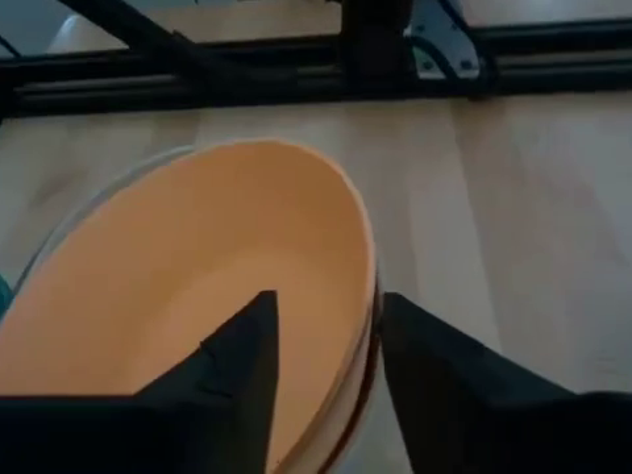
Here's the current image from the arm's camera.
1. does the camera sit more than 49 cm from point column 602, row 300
no
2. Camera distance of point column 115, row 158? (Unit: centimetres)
36.1 cm
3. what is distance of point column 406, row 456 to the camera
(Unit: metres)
0.224 m
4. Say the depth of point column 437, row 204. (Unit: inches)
12.4 in
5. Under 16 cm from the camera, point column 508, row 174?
no
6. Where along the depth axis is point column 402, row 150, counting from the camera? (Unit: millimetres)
346 mm
